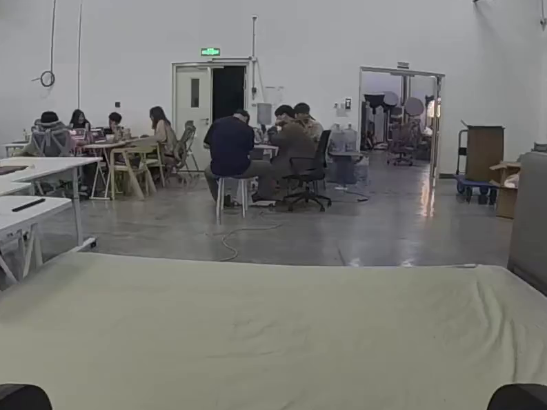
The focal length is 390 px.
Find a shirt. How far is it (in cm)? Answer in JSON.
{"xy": [230, 142], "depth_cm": 400.7}
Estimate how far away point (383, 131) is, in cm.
773.5
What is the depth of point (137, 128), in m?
7.306
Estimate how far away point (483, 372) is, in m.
0.833
